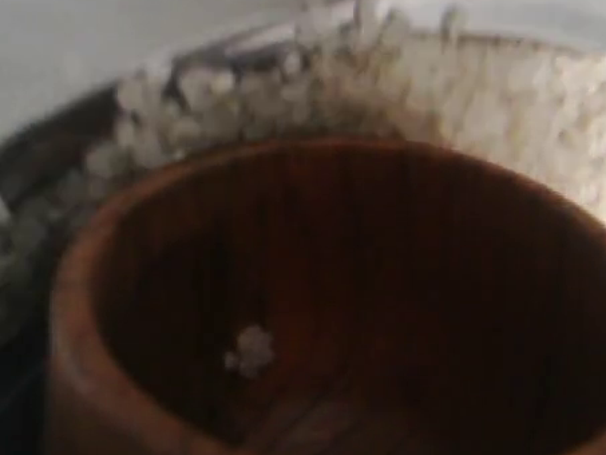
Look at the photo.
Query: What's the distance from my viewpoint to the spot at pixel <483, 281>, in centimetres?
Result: 11.2 cm
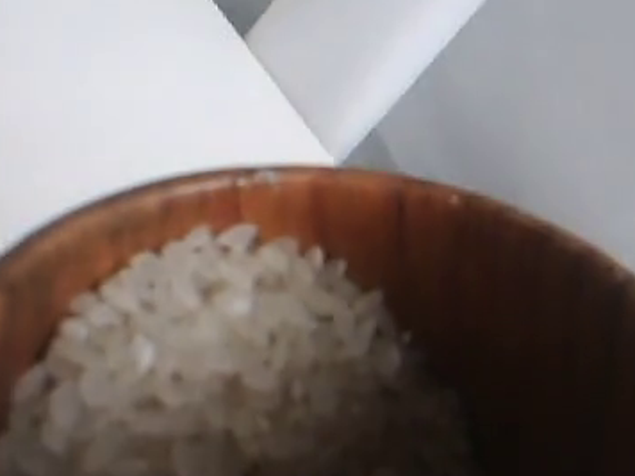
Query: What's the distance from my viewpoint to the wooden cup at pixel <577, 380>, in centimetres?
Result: 10.3 cm
